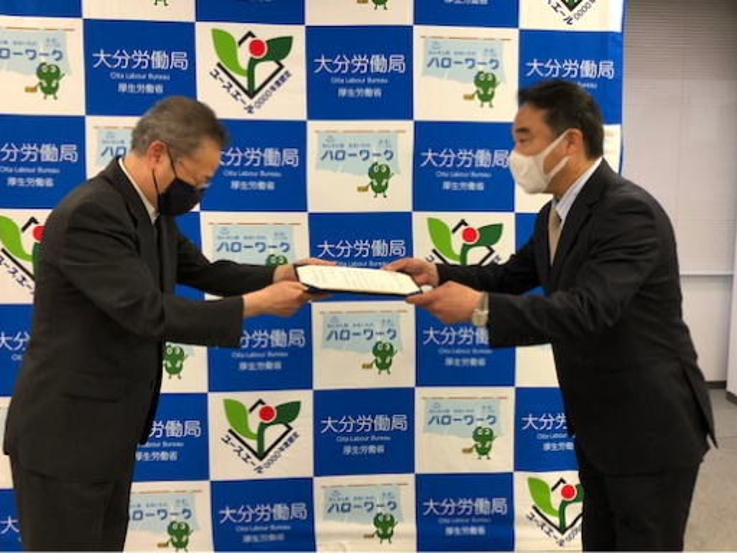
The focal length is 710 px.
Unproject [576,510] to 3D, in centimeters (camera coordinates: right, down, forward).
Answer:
(90, 101, 310)

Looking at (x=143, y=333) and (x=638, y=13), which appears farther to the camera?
(x=638, y=13)

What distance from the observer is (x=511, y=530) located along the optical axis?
3095 mm

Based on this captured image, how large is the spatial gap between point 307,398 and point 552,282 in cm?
129

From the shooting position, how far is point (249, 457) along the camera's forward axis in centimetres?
297

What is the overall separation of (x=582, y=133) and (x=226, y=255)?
1.51 metres

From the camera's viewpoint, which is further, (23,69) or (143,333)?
(23,69)

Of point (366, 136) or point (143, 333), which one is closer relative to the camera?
point (143, 333)

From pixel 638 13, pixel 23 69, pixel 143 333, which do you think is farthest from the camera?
pixel 638 13

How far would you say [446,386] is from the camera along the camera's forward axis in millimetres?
3007

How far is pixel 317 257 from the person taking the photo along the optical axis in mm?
2901

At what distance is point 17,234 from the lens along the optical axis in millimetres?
2763

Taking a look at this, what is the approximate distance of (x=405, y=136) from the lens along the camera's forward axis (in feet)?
9.37

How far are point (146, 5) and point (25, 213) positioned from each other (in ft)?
3.04

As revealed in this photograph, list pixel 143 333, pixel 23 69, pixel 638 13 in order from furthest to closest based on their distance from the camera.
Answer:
pixel 638 13
pixel 23 69
pixel 143 333

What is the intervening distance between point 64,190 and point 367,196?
46.7 inches

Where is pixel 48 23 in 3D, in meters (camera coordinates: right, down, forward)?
(-1.20, -0.95, 2.67)

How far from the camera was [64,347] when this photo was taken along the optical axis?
1790mm

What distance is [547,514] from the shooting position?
3.09 metres

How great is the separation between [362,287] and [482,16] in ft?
4.81

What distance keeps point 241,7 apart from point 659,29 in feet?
11.2

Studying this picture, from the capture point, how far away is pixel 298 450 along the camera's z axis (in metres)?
2.99

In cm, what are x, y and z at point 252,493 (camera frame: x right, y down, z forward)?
(-49, 91, 299)
